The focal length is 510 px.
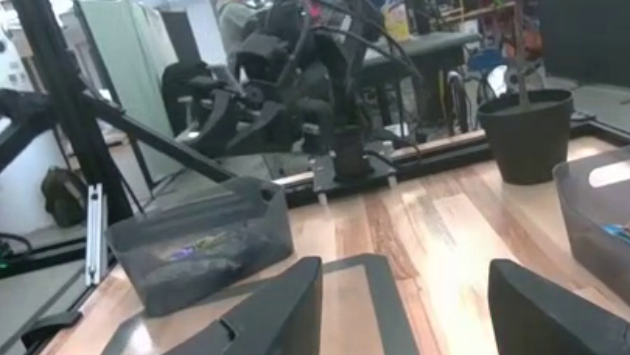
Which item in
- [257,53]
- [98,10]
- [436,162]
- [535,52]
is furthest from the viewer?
[535,52]

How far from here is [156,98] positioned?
4.272 meters

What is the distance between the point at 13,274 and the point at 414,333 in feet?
2.273

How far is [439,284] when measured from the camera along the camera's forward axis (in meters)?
0.459

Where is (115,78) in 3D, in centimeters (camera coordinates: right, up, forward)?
(-146.2, 72.8, 388.7)

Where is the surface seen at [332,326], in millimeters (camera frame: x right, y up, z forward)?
(16, -132, 444)

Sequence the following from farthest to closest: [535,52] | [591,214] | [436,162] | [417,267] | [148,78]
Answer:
[535,52] > [148,78] > [436,162] > [417,267] > [591,214]

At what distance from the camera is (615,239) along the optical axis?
352 millimetres

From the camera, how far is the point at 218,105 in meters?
0.595

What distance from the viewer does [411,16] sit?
1.496 metres

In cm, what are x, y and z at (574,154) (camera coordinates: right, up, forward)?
(36.5, 3.2, 67.7)

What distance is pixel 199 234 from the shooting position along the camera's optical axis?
0.624 metres

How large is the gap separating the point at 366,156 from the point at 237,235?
28.0cm

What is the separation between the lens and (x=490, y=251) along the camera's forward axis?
1.609 feet

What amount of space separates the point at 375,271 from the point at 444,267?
0.233ft

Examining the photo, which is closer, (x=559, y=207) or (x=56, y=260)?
(x=559, y=207)

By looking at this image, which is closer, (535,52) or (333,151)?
(333,151)

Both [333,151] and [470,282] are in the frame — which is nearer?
[470,282]

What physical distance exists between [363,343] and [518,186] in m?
0.333

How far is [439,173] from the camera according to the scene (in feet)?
2.468

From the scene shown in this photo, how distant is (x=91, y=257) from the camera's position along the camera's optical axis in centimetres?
72.0

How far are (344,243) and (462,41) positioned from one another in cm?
78.1

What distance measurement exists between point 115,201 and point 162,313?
0.271 metres
